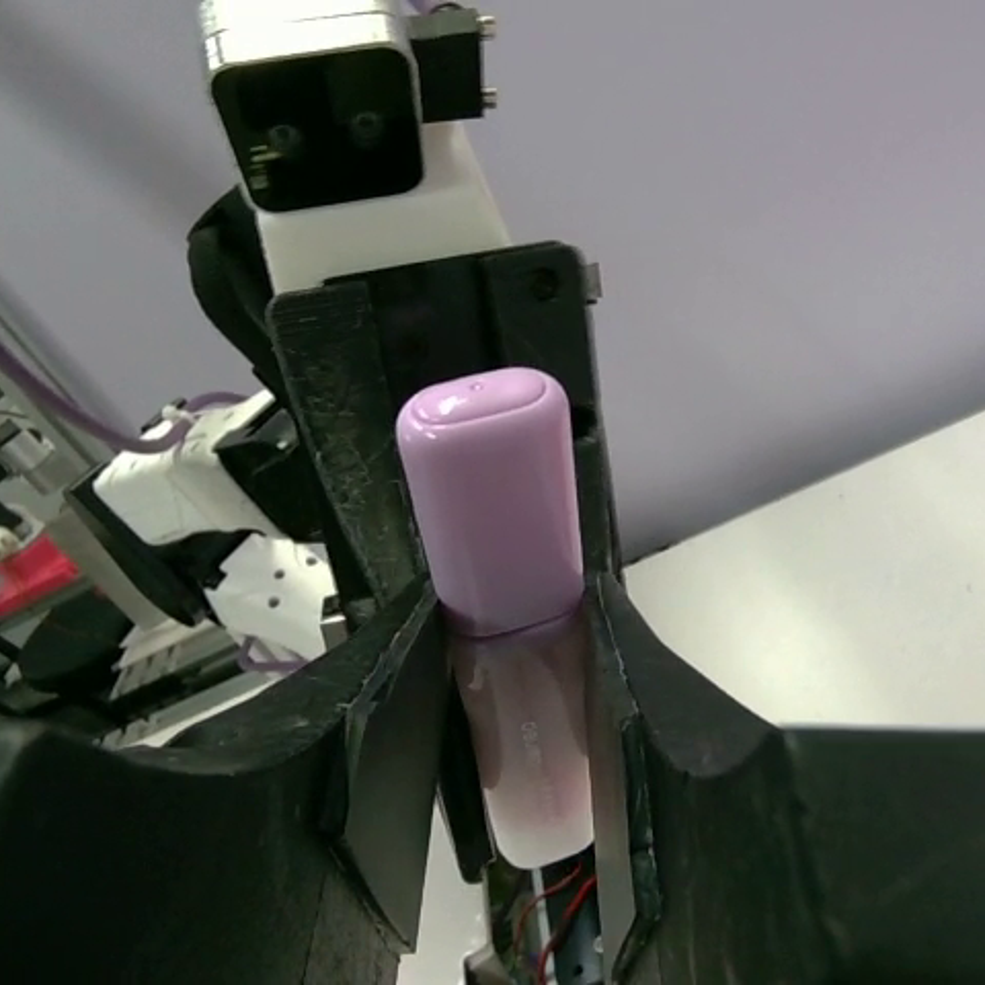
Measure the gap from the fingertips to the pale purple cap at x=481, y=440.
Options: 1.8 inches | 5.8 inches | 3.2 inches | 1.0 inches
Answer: 1.8 inches
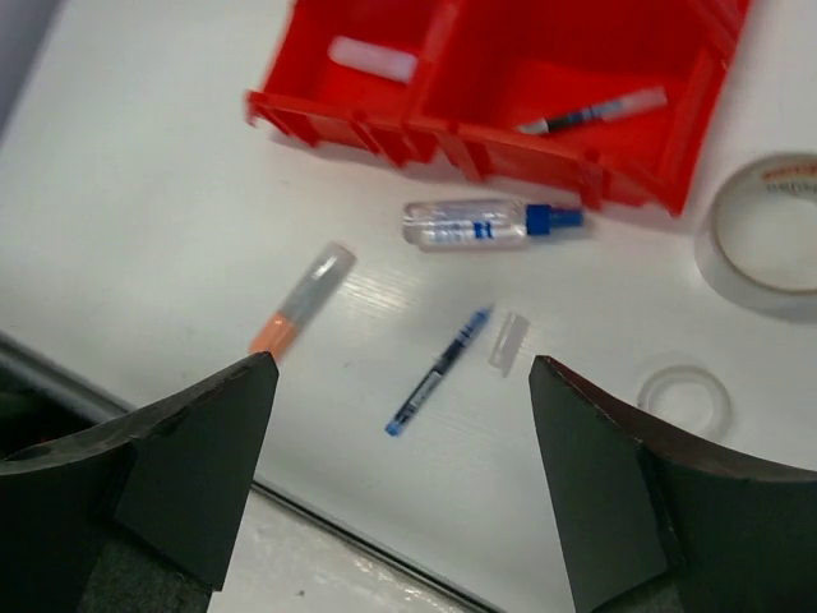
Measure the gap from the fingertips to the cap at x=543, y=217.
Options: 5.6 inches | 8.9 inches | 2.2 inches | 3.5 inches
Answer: 8.9 inches
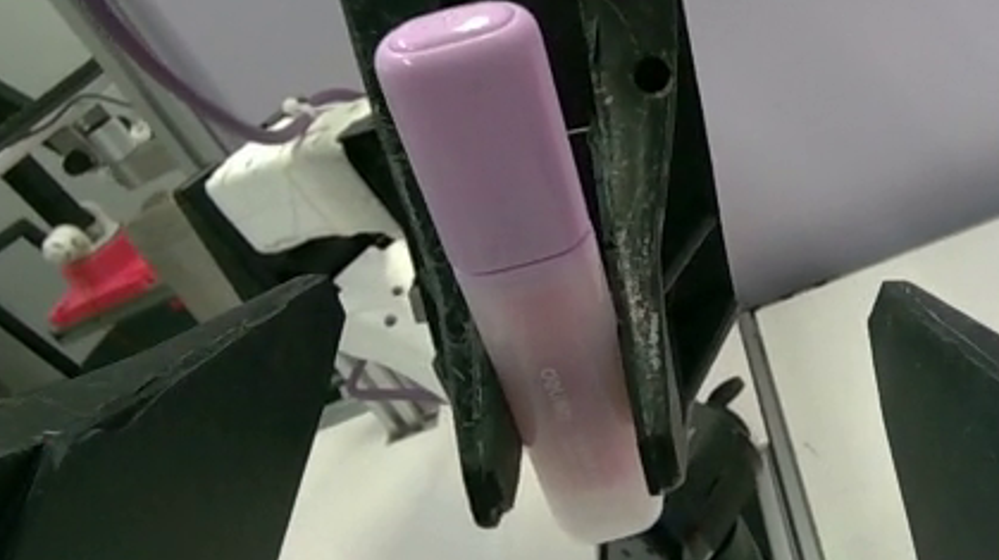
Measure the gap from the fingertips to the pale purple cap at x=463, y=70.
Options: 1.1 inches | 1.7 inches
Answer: 1.7 inches
